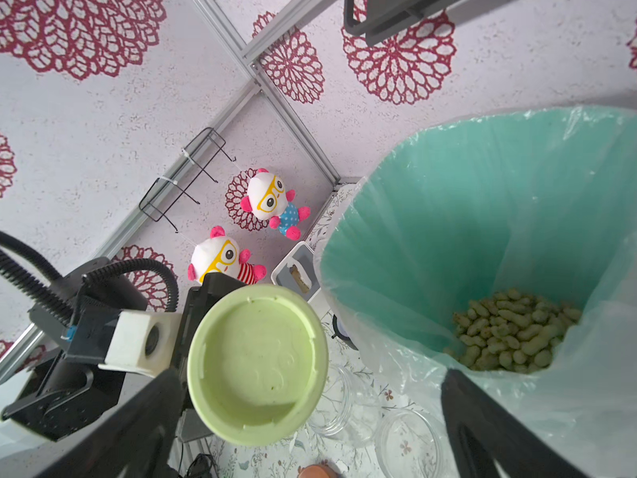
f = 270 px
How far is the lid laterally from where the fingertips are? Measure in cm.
Approximately 3 centimeters to the left.

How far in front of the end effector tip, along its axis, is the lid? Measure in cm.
Estimated 4 centimeters.

